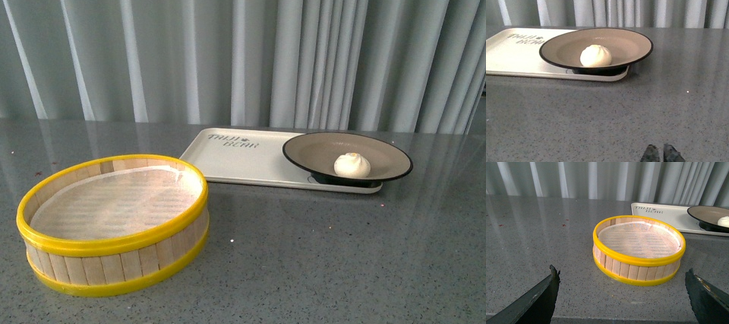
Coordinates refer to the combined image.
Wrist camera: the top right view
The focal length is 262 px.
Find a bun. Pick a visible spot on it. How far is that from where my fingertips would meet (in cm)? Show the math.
Where the fingertips would meet: pixel (652, 151), depth ~ 10.0 cm
Bun: pixel (596, 54), depth ~ 46.6 cm
Forward = object depth - fingertip depth = 46.6 - 10.0 = 36.6 cm
Right of the fingertips ~ -7.2 cm
Down from the fingertips ~ -9.1 cm
Distance = sqrt(forward**2 + right**2 + down**2) = sqrt(36.6**2 + (-7.2)**2 + (-9.1)**2) = 38.4 cm
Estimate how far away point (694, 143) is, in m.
0.347
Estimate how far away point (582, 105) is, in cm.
42.5
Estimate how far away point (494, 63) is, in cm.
56.5
